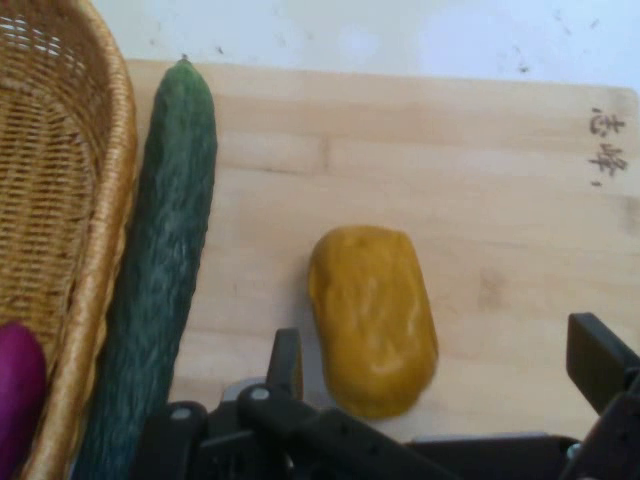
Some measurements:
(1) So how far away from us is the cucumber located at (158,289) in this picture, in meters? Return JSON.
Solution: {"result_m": 0.290}
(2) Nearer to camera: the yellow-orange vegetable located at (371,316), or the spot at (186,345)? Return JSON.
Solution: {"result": "yellow-orange vegetable located at (371,316)"}
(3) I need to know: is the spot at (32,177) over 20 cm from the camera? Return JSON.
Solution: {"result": true}
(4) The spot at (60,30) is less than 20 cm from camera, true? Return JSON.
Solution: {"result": false}
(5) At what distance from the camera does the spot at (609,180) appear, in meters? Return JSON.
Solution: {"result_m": 0.343}
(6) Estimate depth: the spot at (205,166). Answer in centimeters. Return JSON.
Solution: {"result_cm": 31.8}
